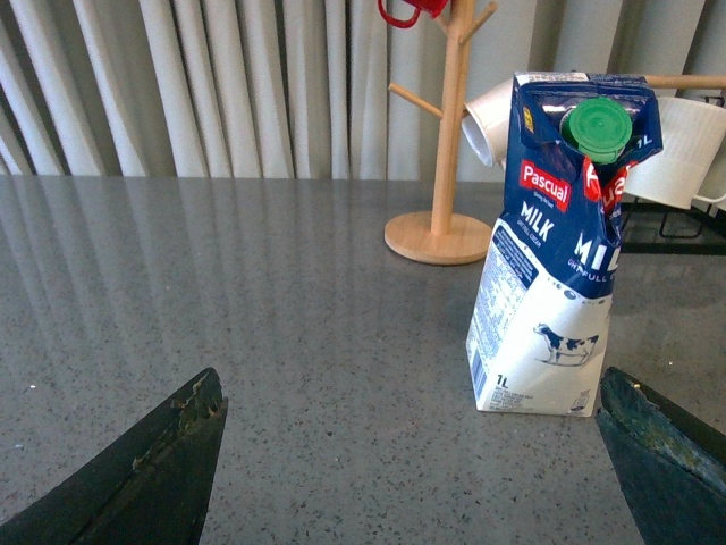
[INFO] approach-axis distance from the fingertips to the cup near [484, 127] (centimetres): 36.6
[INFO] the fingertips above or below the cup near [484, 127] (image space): below
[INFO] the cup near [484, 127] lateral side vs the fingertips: right
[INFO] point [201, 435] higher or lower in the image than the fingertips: lower
